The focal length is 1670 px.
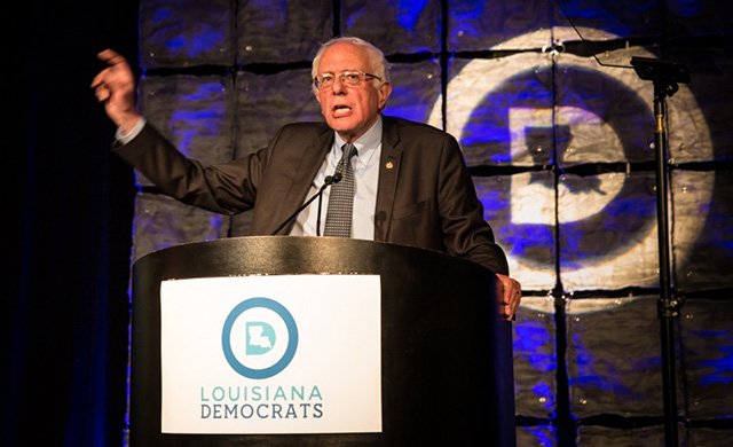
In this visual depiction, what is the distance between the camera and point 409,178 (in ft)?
15.3

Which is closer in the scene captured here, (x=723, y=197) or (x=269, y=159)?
(x=269, y=159)

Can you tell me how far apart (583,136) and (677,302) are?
177cm

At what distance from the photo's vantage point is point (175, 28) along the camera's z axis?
7402 mm

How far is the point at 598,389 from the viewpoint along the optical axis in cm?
644

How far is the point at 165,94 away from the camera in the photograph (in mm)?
7367

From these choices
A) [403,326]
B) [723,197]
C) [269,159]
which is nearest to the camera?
[403,326]

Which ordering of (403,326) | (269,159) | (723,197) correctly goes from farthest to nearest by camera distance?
(723,197)
(269,159)
(403,326)

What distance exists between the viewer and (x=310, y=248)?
9.95 ft

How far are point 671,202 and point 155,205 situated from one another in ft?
7.27

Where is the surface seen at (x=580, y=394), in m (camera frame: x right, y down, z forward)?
(0.83, 0.66, 6.47)

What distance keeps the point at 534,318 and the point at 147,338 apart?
353cm

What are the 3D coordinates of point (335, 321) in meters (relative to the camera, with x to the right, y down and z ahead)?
(-0.06, 0.17, 2.95)

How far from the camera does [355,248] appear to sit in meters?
3.04

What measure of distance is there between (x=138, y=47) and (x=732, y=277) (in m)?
2.82

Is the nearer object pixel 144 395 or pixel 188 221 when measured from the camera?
pixel 144 395

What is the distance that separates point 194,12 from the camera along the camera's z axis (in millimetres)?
7398

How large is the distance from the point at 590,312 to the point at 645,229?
39cm

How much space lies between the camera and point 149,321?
3242mm

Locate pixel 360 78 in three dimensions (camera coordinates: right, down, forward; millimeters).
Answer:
(-19, -432, 4973)

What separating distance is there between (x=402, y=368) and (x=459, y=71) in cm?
409

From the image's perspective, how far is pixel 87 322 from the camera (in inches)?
268

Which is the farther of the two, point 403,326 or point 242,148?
point 242,148
